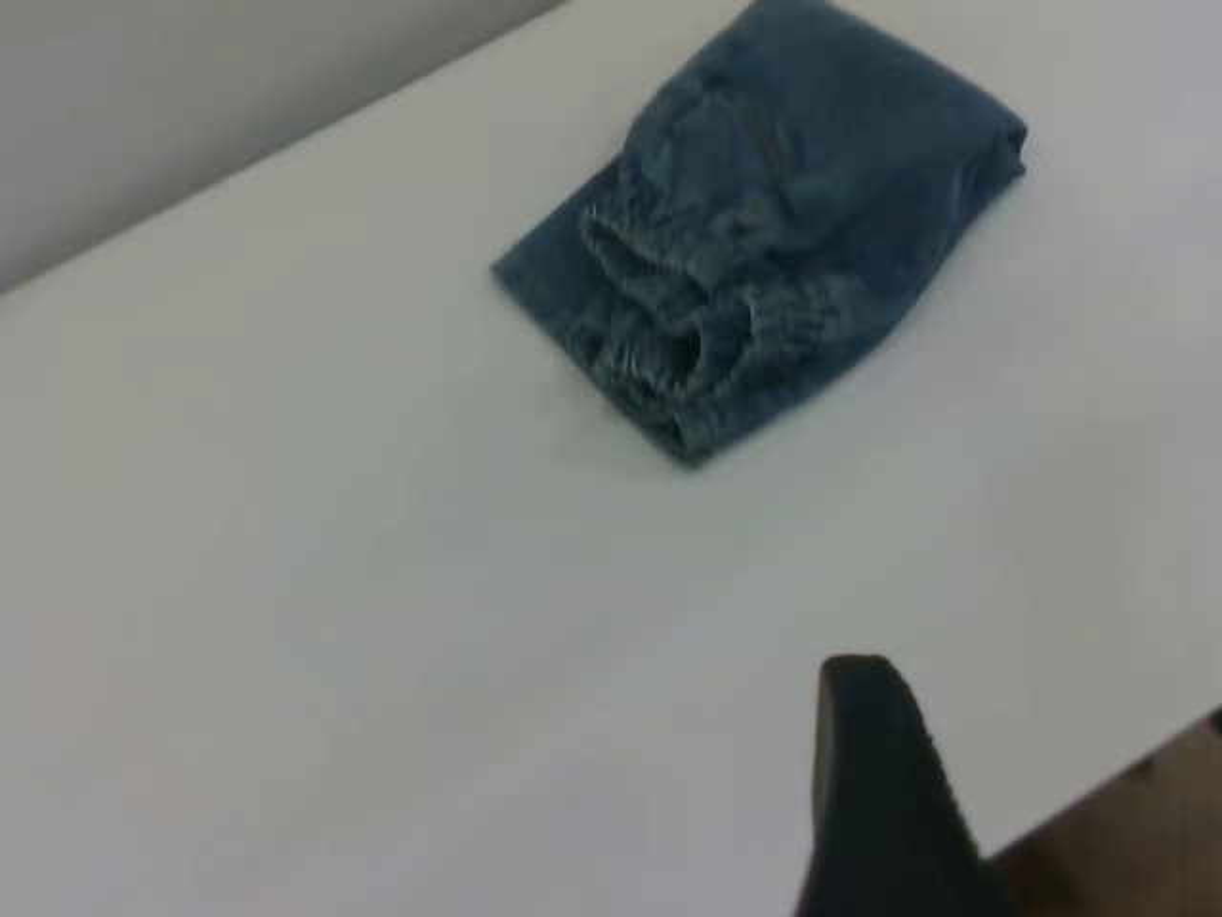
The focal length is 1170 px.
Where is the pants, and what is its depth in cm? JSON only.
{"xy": [781, 211], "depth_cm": 61.9}
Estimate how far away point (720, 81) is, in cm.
66.9
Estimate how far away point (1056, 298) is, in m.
0.619
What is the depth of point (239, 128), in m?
0.733
